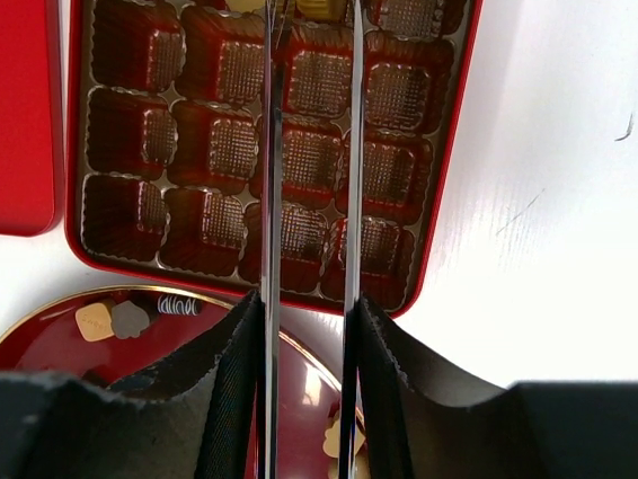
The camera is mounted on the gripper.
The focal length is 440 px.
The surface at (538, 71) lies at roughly 9.3 in from the camera.
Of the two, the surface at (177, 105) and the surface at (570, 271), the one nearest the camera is the surface at (177, 105).
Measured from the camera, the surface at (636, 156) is 9.4 in away.
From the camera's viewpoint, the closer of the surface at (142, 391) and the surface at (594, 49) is the surface at (142, 391).
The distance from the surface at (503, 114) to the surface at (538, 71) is 1.1 in.
